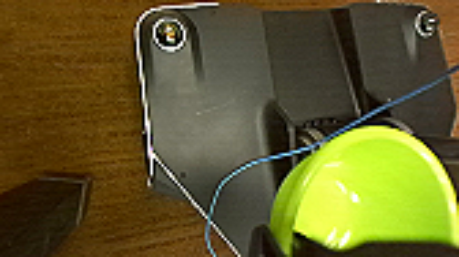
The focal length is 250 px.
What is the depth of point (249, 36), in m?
0.451
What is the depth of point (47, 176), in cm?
62.3
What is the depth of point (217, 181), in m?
0.403
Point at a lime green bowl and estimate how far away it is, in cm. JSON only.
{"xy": [367, 192], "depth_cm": 14.9}
